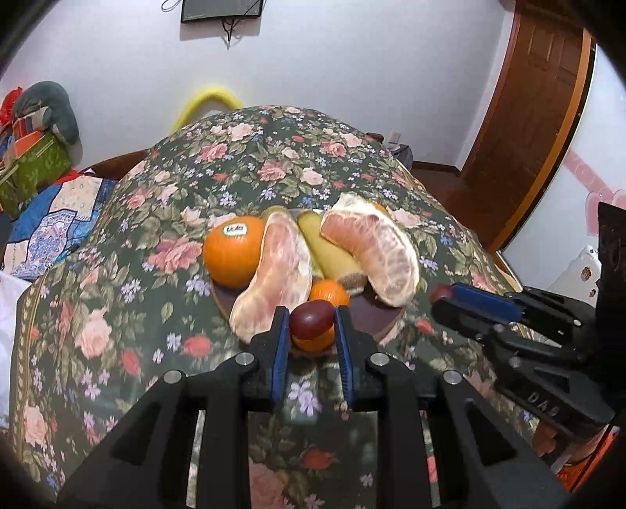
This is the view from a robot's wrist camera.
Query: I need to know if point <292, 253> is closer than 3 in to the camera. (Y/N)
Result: N
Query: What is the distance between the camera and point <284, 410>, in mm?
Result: 148 mm
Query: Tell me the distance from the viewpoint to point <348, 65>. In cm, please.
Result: 108.9 cm
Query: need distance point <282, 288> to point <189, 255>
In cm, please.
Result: 12.9 cm
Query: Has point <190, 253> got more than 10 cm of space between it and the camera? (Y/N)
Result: Y
